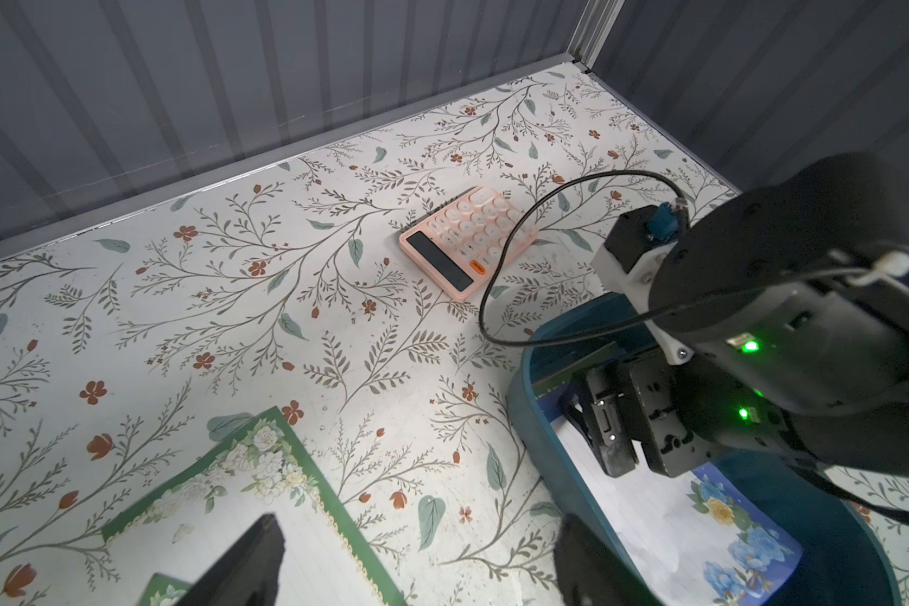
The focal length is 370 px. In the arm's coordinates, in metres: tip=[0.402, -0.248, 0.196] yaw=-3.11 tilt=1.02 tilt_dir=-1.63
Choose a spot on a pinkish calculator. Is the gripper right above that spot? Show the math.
Pinkish calculator: pixel (455, 242)
Where the gripper would land: (378, 548)
Error right in the image ≈ 0.063 m
Error up in the image ≈ 0.243 m
Image right, in the arm's axes = (cos(yaw), sin(yaw)) = (cos(-3.11), sin(-3.11)) = (-1.000, -0.032)
Image up, in the arm's axes = (-sin(yaw), cos(yaw)) = (0.032, -1.000)
Move = error right * image right + error up * image up = 0.063 * (-1.000, -0.032) + 0.243 * (0.032, -1.000) = (-0.055, -0.245) m
New position = tip + move = (0.402, -0.248) + (-0.055, -0.245) = (0.347, -0.493) m
Length of the move = sqrt((-0.055)^2 + (-0.245)^2) = 0.251 m
Lined up (within 0.02 m)? 0.251 >= 0.02, so no
